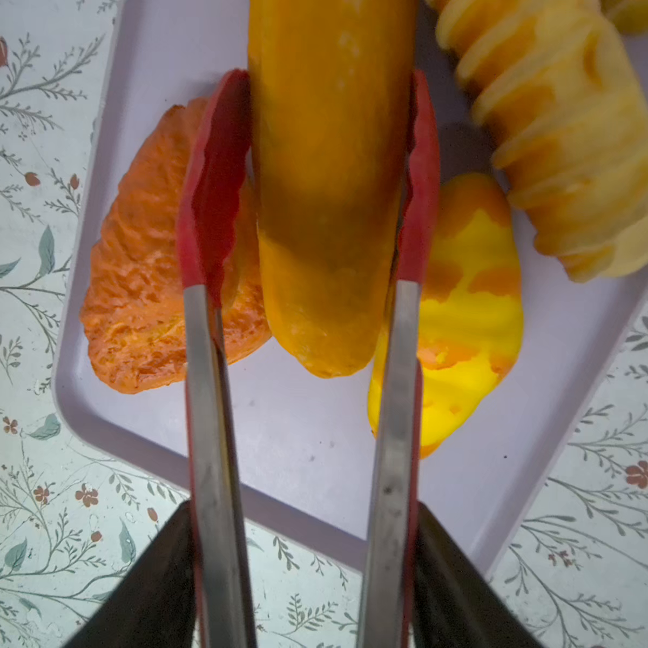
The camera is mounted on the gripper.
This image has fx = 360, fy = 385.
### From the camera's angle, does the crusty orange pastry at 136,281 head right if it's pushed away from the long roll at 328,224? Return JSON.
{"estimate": "no"}

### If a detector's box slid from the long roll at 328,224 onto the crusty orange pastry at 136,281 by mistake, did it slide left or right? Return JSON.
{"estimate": "left"}

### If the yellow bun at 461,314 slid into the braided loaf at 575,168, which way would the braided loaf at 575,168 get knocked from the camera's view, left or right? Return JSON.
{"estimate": "right"}

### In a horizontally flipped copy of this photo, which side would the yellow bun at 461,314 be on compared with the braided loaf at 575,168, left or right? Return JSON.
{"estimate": "right"}

